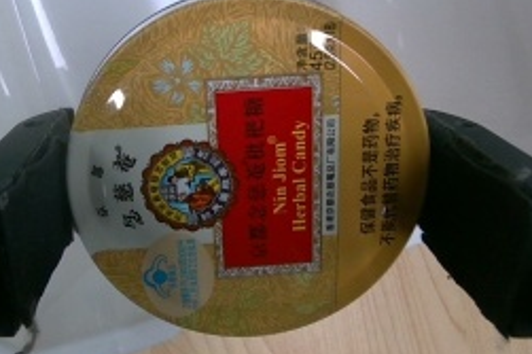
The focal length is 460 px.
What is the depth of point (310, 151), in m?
0.080
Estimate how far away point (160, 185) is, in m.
0.080
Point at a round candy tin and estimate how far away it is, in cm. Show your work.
Position in the image: (251, 149)
Endpoints: (71, 162), (427, 162)
Span in the image = 427 − 71 = 356 px
True span ≈ 6.3 cm
Distance = focal length × true span / span in the image = 460 × 6.3 / 356 = 8.1 cm
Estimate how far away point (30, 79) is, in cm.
22.5
